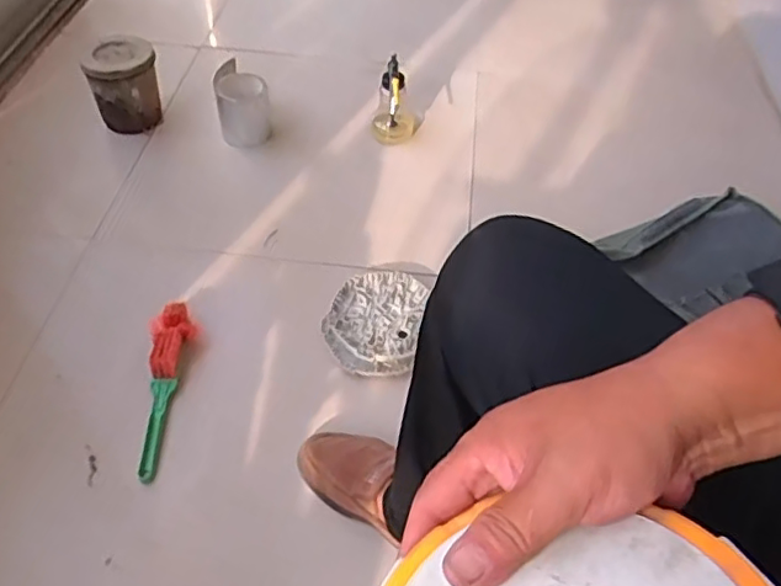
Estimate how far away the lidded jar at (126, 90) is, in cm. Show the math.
Endpoints: (121, 34), (121, 134)
Actual span: about 18.0 cm
Apparent span = 134 - 34 = 100 px
Focal length: about 700 px
Distance = focal length * actual span / apparent span = 700 * 18.0 / 100 = 126.0 cm
